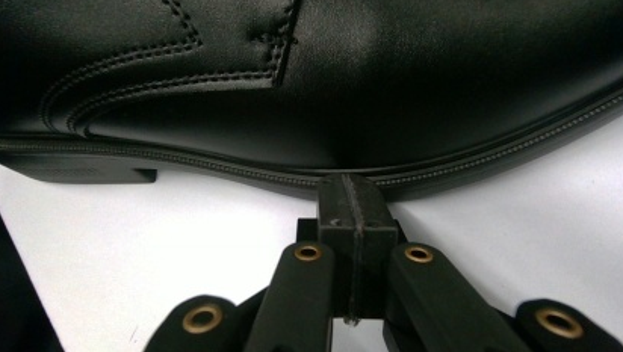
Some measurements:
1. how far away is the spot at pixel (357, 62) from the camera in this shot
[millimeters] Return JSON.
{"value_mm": 98}
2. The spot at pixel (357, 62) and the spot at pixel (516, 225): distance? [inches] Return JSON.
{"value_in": 3.6}
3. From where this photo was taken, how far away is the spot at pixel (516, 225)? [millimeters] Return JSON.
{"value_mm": 128}
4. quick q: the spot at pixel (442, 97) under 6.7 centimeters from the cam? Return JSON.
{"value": false}
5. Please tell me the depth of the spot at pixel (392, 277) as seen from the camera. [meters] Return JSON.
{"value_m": 0.070}
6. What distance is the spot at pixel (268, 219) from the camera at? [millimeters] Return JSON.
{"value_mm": 147}
